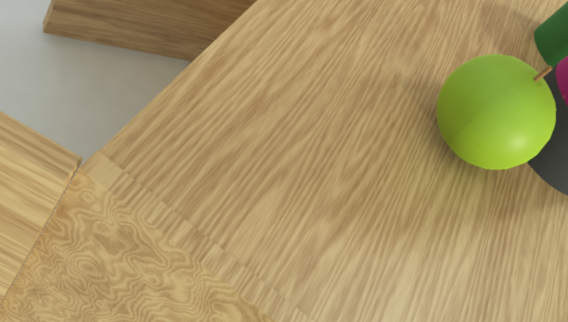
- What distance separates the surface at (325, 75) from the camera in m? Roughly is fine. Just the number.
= 0.33
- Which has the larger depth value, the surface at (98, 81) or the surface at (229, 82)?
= surface at (98, 81)
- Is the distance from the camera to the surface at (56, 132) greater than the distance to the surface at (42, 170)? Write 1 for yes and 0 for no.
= 1
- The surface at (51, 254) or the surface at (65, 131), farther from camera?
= surface at (65, 131)
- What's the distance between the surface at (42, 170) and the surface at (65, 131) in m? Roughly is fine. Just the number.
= 0.43
